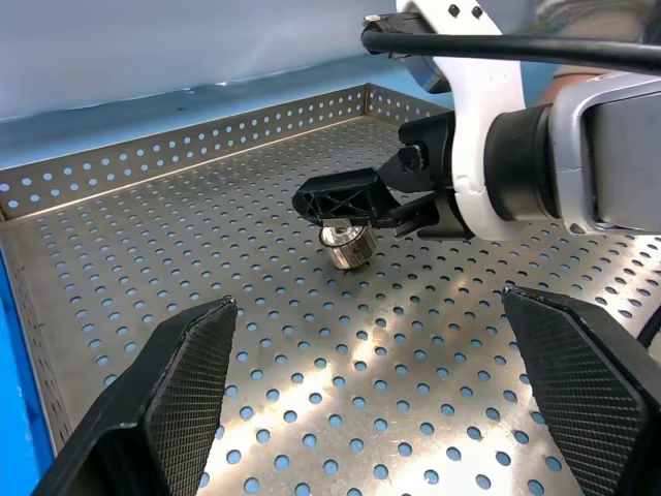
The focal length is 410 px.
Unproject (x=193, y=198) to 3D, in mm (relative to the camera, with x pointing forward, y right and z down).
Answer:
(366, -123, -47)

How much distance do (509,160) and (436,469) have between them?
5.74 inches

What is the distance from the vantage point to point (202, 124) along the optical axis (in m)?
0.395

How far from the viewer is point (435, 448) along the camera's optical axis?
202 millimetres

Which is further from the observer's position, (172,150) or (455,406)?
(172,150)

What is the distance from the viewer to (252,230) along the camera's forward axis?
0.336 m

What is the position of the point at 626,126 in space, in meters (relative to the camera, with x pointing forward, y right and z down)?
(0.127, 0.092, -0.039)

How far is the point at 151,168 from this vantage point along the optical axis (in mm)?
385

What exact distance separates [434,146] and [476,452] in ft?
0.493

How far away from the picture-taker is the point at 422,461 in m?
0.197

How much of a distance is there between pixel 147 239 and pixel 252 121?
0.575 feet

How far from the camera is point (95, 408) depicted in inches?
2.53

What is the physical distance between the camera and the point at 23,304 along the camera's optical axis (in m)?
0.252

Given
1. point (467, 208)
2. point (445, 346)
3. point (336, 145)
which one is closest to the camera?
point (467, 208)

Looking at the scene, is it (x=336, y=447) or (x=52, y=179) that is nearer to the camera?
(x=336, y=447)

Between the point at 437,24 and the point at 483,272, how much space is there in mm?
185

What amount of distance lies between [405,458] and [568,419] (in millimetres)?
141

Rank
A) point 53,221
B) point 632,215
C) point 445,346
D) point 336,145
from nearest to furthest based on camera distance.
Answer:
point 632,215 < point 445,346 < point 53,221 < point 336,145

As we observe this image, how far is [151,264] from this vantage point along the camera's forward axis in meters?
0.302

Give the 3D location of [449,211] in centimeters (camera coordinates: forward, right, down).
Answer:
(20.4, 5.9, -2.0)

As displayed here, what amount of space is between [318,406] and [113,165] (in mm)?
284

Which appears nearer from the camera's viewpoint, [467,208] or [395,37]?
[395,37]

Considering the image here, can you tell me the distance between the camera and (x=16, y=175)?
321mm
